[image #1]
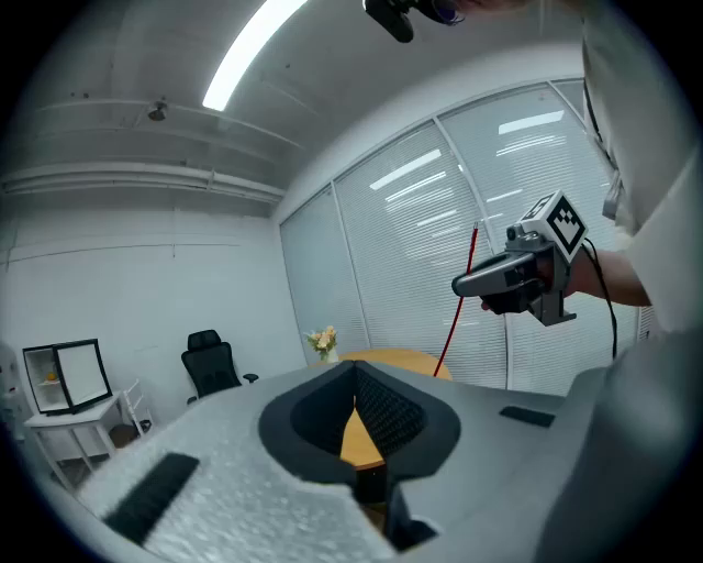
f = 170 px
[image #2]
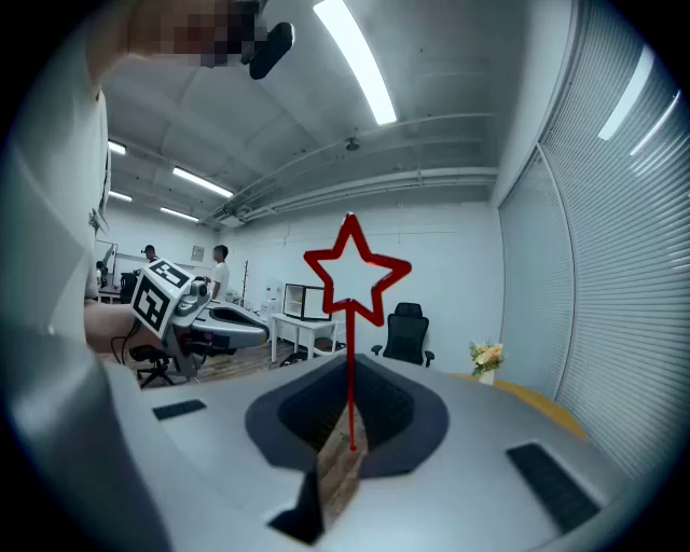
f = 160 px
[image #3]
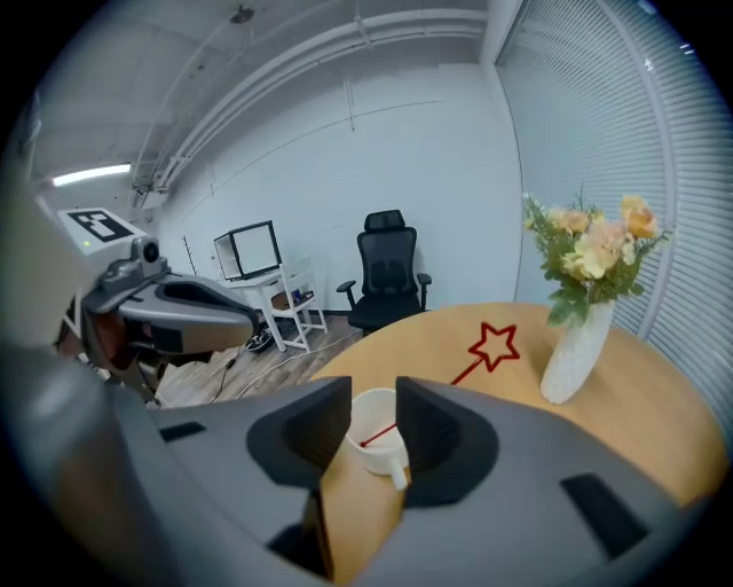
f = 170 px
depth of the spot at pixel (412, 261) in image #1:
1.21 m.
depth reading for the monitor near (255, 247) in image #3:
1.42 m.
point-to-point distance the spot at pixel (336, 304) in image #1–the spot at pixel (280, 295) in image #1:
1.05 m.
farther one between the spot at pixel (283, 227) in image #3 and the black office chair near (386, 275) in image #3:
The spot at pixel (283, 227) in image #3.
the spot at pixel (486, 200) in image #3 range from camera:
1.26 m.
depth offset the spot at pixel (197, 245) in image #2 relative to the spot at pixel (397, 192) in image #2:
2.11 m.
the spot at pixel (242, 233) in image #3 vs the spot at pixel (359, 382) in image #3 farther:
The spot at pixel (242, 233) in image #3.
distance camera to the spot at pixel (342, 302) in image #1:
1.65 m.
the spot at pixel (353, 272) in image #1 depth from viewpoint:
1.53 m.
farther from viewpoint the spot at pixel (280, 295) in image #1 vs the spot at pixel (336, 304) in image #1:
The spot at pixel (280, 295) in image #1.
